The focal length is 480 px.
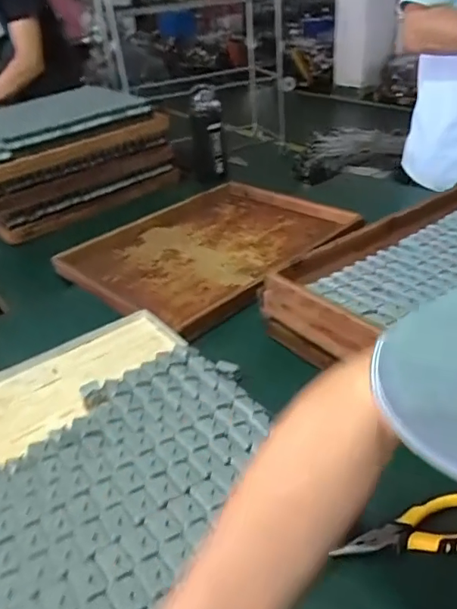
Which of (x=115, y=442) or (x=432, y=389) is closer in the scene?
(x=432, y=389)

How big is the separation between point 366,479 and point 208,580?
0.114 metres

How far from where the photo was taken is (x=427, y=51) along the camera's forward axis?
0.961 m

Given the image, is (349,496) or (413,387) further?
(349,496)

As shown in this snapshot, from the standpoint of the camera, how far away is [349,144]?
2481mm

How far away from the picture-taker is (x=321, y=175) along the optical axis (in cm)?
231.5

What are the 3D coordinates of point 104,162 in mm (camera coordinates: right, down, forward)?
(-297, -340, 1149)

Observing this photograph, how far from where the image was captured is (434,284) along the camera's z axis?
0.599 metres

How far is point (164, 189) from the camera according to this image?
1265 mm

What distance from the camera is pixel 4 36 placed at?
142.9 centimetres

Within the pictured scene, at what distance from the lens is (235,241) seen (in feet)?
3.196

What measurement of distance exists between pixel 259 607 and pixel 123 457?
248mm

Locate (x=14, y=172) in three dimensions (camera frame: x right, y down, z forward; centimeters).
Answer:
(-45.8, -28.3, 103.2)

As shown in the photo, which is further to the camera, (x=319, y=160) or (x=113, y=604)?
(x=319, y=160)

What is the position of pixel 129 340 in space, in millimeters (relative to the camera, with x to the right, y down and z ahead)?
(-137, 50, 667)

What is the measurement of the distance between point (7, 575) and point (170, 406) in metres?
0.213

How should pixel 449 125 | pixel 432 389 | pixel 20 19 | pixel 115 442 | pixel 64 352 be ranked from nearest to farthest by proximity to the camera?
pixel 432 389, pixel 115 442, pixel 64 352, pixel 449 125, pixel 20 19

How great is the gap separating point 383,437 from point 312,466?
0.162 ft

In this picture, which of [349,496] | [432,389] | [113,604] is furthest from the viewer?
[113,604]

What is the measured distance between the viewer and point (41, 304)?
3.083 ft

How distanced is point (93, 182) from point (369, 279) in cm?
76.9

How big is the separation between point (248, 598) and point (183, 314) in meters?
0.532

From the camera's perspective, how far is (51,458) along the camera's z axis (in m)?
0.490
